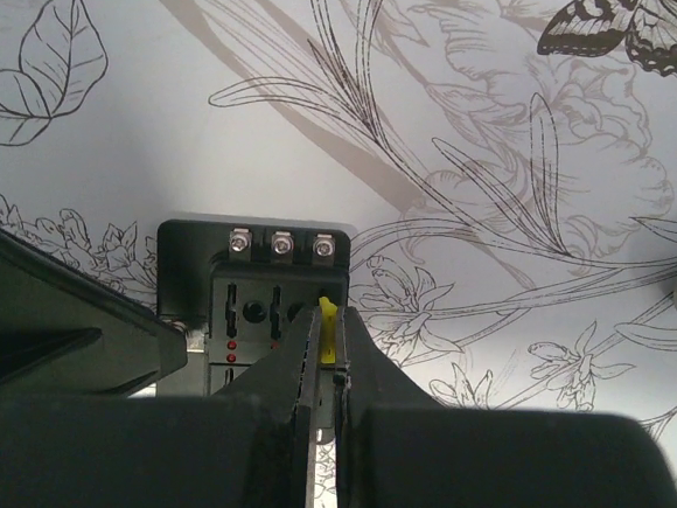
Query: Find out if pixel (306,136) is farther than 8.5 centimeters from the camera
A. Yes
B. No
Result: A.
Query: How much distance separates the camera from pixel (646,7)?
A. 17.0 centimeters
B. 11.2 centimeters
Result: A.
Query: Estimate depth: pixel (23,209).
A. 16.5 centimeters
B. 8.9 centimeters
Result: A.
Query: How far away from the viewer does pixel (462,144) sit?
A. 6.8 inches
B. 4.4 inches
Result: A.
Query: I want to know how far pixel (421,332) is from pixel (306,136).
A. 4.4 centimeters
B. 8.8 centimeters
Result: B.
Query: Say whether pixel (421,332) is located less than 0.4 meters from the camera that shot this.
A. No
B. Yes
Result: B.
